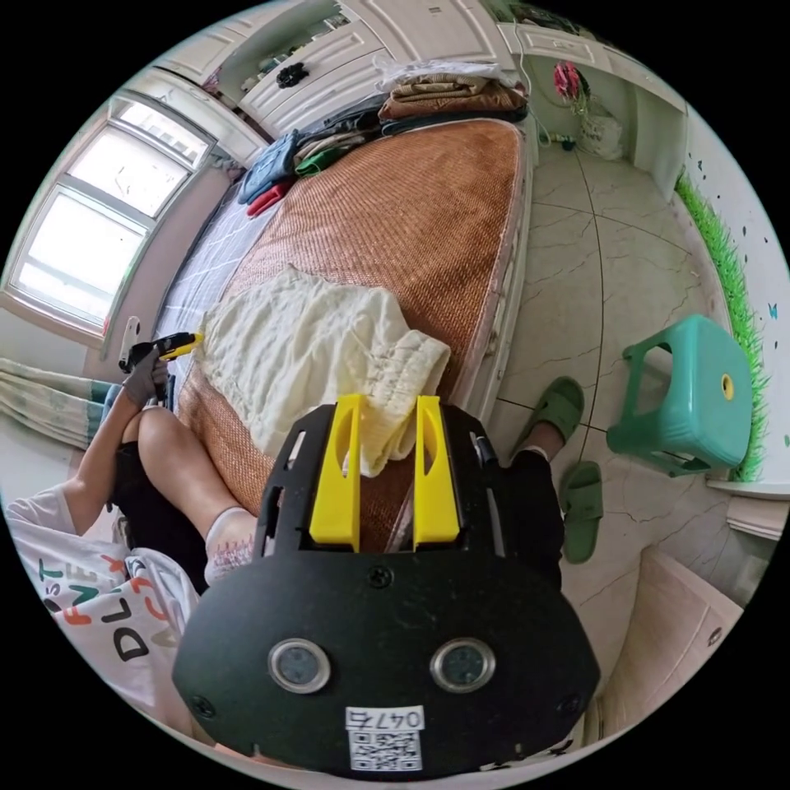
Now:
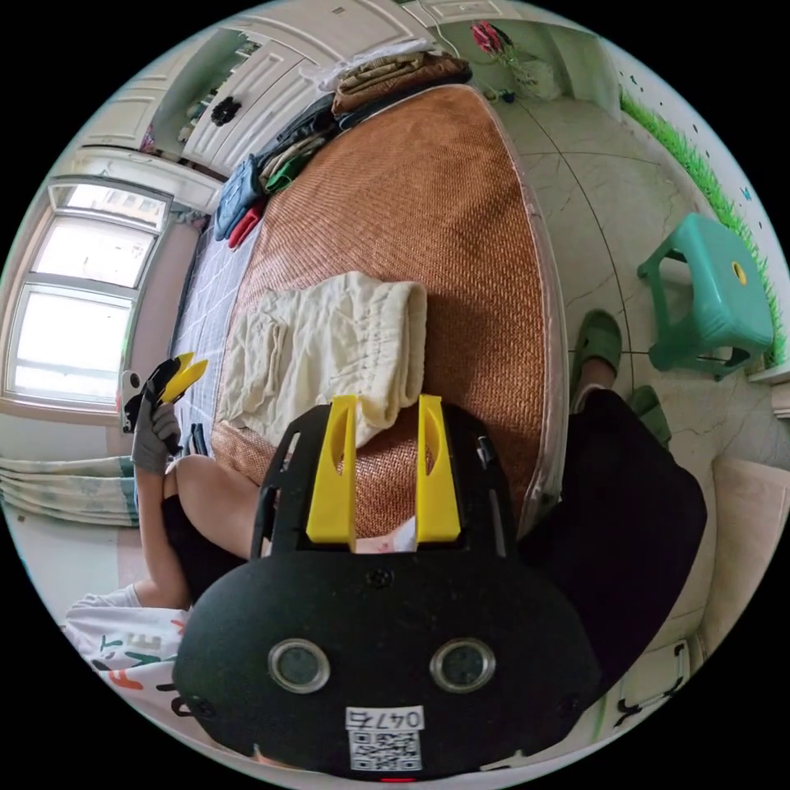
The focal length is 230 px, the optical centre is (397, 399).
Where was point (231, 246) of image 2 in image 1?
[249, 214]
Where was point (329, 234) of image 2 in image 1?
[322, 247]
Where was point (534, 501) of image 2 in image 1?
[398, 540]
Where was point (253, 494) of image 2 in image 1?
[200, 457]
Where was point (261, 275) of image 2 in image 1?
[262, 258]
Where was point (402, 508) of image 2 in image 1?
hidden
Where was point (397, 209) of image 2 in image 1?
[381, 247]
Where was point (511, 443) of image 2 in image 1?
[385, 490]
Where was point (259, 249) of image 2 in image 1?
[270, 230]
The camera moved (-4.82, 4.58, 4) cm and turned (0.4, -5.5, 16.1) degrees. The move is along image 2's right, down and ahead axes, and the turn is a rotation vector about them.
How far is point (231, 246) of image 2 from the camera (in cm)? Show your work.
In image 1: (249, 214)
Lens distortion: too large to triangulate
Estimated depth: about 57.1 cm
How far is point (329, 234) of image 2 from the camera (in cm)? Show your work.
In image 1: (322, 247)
Lens distortion: too large to triangulate
Estimated depth: about 28.7 cm
